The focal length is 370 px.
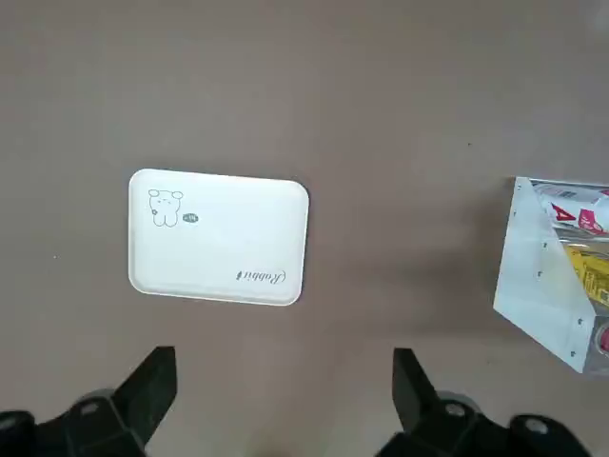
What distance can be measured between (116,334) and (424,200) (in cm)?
61.1

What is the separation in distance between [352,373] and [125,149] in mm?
570

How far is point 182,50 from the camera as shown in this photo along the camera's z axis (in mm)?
598

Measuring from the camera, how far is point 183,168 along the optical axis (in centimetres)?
63.0

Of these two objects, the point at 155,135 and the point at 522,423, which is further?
the point at 155,135

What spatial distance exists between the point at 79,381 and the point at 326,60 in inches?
29.14

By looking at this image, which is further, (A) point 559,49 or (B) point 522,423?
(A) point 559,49

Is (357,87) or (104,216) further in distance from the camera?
(104,216)

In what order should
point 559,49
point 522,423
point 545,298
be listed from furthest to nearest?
point 559,49 > point 545,298 > point 522,423

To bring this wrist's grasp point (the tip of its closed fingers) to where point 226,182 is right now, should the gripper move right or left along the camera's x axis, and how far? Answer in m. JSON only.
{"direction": "left", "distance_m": 0.127}

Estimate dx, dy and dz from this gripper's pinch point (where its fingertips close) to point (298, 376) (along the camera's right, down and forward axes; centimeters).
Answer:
(-0.6, 21.7, 53.6)

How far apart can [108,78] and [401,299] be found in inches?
24.70

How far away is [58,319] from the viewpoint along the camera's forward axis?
680mm

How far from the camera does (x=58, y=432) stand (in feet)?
0.314

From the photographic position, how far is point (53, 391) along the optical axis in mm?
705

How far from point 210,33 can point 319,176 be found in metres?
0.289

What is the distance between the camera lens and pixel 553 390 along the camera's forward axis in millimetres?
690

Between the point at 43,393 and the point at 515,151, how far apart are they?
973mm

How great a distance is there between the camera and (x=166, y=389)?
0.132 m

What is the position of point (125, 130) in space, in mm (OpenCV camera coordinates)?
(-306, -174, 620)

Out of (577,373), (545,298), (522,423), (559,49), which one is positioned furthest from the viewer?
(577,373)

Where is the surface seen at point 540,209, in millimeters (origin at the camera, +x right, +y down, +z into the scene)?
(356, -36, 555)

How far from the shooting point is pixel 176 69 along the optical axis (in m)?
0.603

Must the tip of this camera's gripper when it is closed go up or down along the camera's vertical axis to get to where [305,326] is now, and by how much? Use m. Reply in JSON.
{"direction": "down", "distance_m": 0.118}

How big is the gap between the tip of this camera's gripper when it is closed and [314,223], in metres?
0.492

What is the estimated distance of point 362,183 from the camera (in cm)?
63.0

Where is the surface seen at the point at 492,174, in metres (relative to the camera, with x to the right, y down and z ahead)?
(0.317, -0.101, 0.625)
